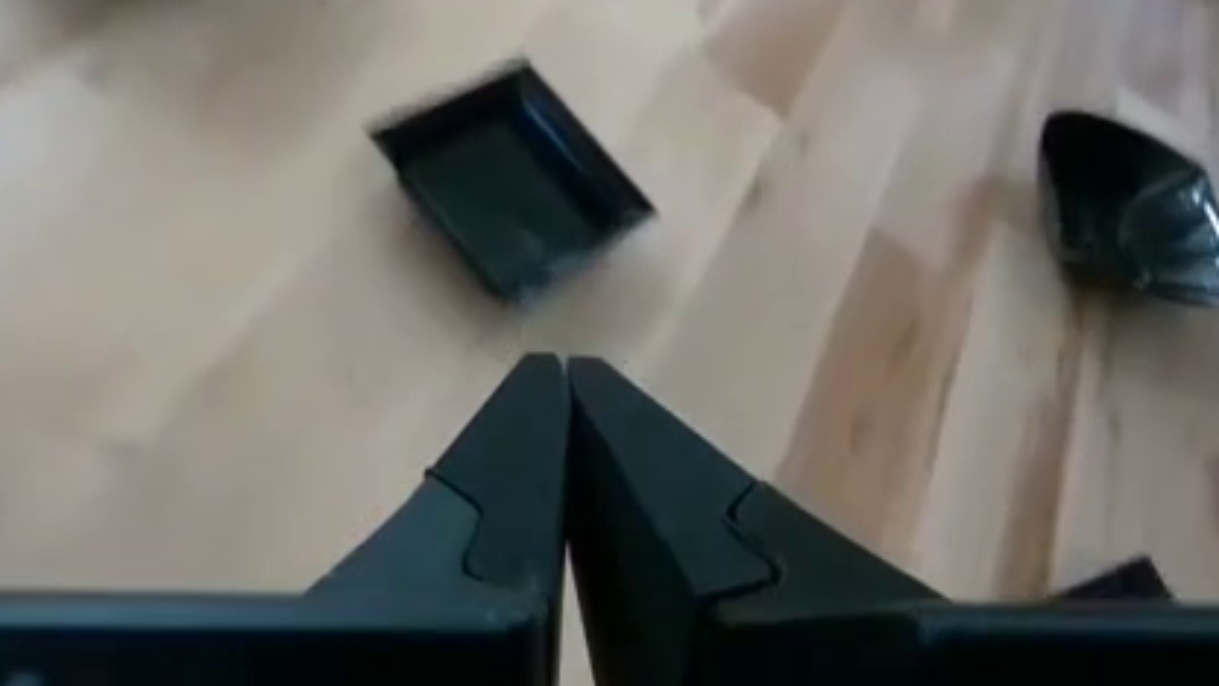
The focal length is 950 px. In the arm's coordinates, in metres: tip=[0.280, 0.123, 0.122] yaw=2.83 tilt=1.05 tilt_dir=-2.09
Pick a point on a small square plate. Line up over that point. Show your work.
Small square plate: at (514, 177)
Going straight down, the gripper lands at: (352, 666)
Error right in the image ≈ 0.031 m
Error up in the image ≈ 0.131 m
Image right, in the arm's axes = (cos(yaw), sin(yaw)) = (cos(2.83), sin(2.83)) = (-0.952, 0.307)
Image up, in the arm's axes = (-sin(yaw), cos(yaw)) = (-0.307, -0.952)
Move = error right * image right + error up * image up = 0.031 * (-0.952, 0.307) + 0.131 * (-0.307, -0.952) = (-0.070, -0.115) m
Goal = tip + move = (0.280, 0.123) + (-0.070, -0.115) = (0.210, 0.008) m
Distance to move = sqrt((-0.070)^2 + (-0.115)^2) = 0.135 m
Lined up before moving (within 0.02 m)? 0.135 >= 0.02, so no
